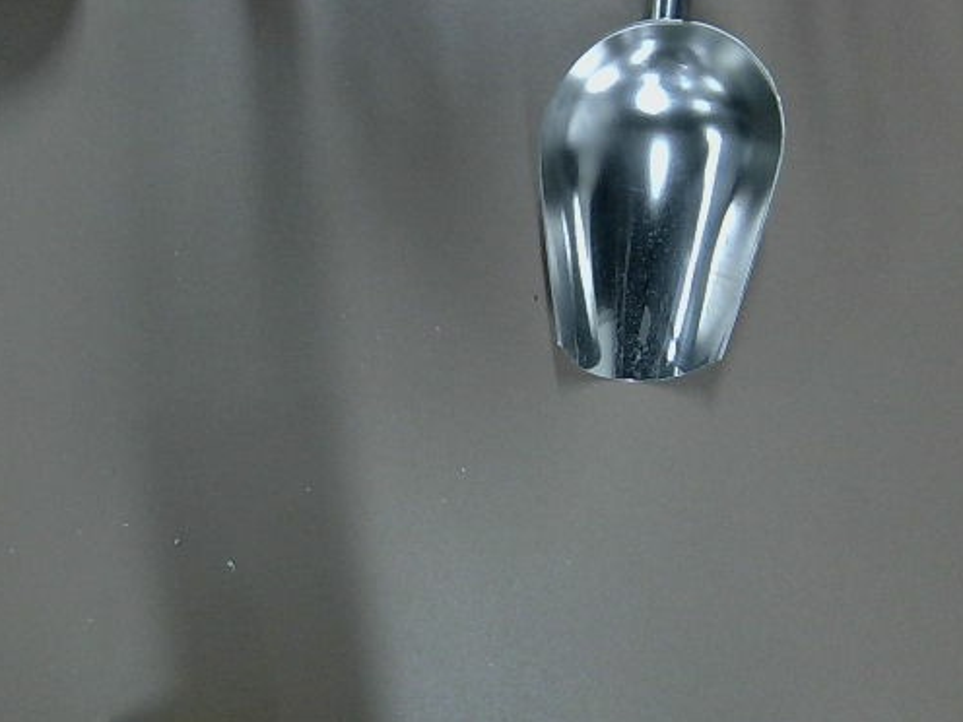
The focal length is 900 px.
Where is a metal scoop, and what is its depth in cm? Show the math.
Position in the image: (661, 140)
Edge pixels: (544, 123), (783, 131)
Size in the image = √((783 − 544)² + (131 − 123)²) = 239 px
Physical size ≈ 9.4 cm
Distance = focal length × physical size ÷ size in the image = 900 × 9.4 ÷ 239 = 35.4 cm
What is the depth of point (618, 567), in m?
0.392
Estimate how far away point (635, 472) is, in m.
0.393
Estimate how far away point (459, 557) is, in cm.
39.6
